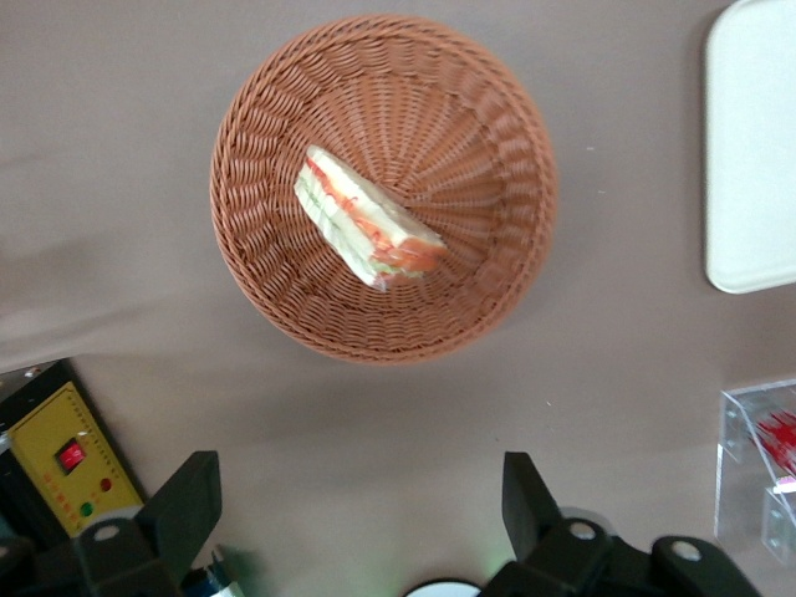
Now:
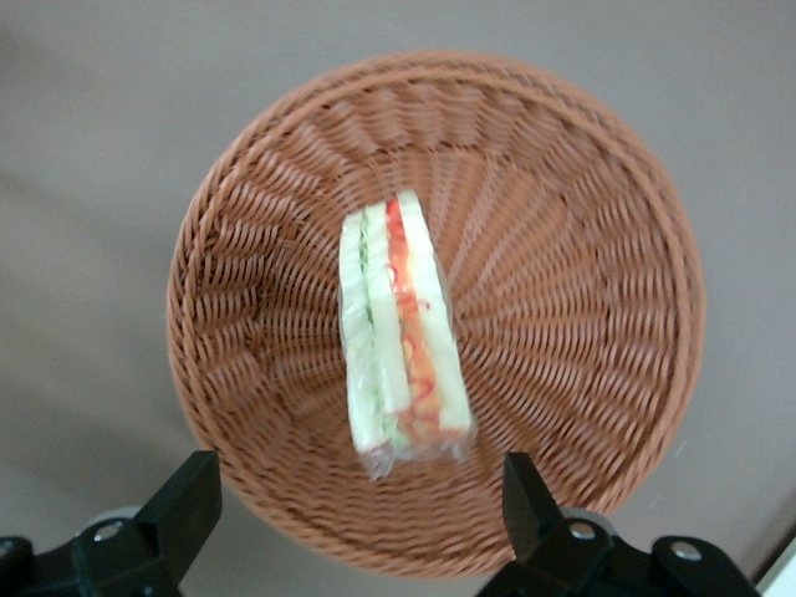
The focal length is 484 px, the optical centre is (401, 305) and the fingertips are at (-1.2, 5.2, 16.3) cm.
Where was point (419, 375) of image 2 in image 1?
[371, 232]
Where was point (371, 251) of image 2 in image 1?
[315, 194]
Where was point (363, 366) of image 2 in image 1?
[346, 249]
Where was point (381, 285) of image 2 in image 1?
[330, 206]
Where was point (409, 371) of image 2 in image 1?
[367, 234]
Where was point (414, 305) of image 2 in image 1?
[350, 203]
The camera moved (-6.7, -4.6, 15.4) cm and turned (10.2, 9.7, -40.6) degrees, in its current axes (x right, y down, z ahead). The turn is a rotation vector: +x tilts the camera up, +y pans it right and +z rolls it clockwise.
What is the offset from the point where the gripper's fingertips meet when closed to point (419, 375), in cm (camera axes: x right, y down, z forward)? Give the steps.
Match in image 1: (371, 232)
Lens distortion: small
Without the rotation = (371, 232) rotated by (-10.2, -9.7, 40.6) degrees = (321, 281)
Disparity in x = 321 - 419 = -98 px
Pixels from centre = 321 - 401 = -80 px
Depth = (focal length × move right - pixels from centre × move ahead) / disparity = (484 × (-6.7) - (-80) × 15.4) / (-98) = (-3242.8 - (-1232)) / (-98) = -2010.8 / (-98) = 20.5 cm
Right of the camera = (x - centre x) × depth / focal length = (419 - 401) × 20.5 / 484 = 0.8 cm
Down from the camera = (y - centre y) × depth / focal length = (375 - 305) × 20.5 / 484 = 3.0 cm
From the fingertips = (right, down, depth) - fingertips = (0.8, 3.0, 20.5) - (-1.2, 5.2, 16.3) = (2.0, -2.2, 4.2) cm
Between the fingers? no
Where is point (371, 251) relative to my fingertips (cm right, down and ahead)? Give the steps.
Match in image 1: (315, 194)
Lens distortion: small
Without the rotation = (315, 194) rotated by (-10.2, -9.7, 40.6) degrees = (304, 217)
Disparity in x = 304 - 371 = -67 px
Pixels from centre = 304 - 401 = -97 px
Depth = (focal length × move right - pixels from centre × move ahead) / disparity = (484 × (-6.7) - (-97) × 15.4) / (-67) = (-3242.8 - (-1493.8)) / (-67) = -1749 / (-67) = 26.1 cm
Right of the camera = (x - centre x) × depth / focal length = (371 - 401) × 26.1 / 484 = -1.6 cm
Down from the camera = (y - centre y) × depth / focal length = (251 - 305) × 26.1 / 484 = -2.9 cm
From the fingertips = (right, down, depth) - fingertips = (-1.6, -2.9, 26.1) - (-1.2, 5.2, 16.3) = (-0.4, -8.1, 9.8) cm
Between the fingers? no
